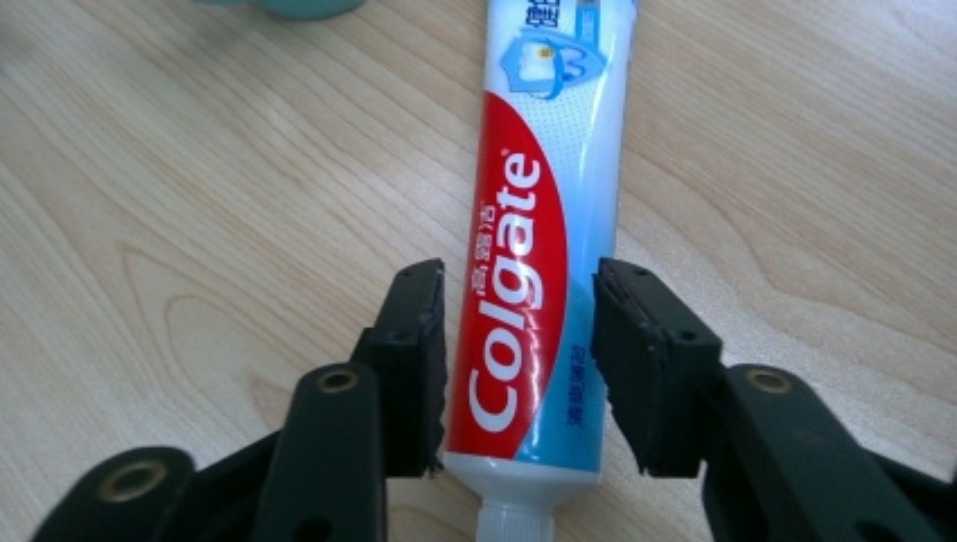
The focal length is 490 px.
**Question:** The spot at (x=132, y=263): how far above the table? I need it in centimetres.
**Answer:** ~0.0 centimeters.

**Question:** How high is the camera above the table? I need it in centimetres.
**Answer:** ~14.8 centimeters.

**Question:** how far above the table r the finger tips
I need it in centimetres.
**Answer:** ~3.9 centimeters.

